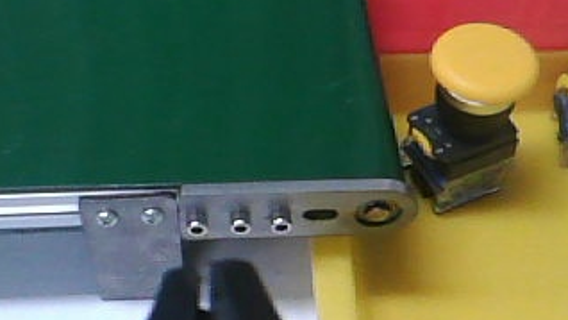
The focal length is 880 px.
required jaw opening for the yellow button located at <483, 61> = 3.7 centimetres.
range to the yellow button located at <483, 61> = 31.7 centimetres.
